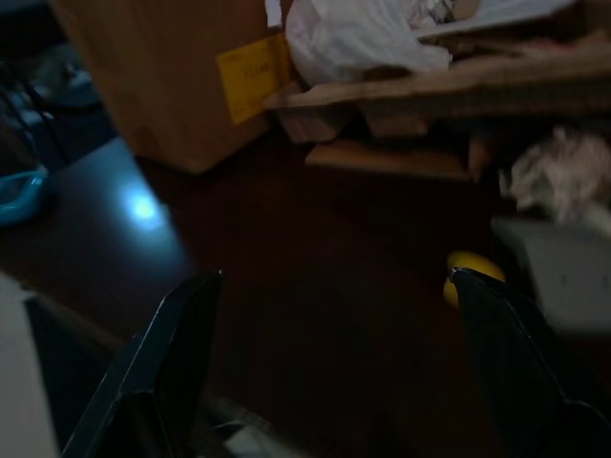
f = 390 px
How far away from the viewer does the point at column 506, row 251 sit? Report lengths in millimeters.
~223 mm
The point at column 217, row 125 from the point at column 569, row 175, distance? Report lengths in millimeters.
~275 mm
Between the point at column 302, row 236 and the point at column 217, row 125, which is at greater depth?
The point at column 217, row 125
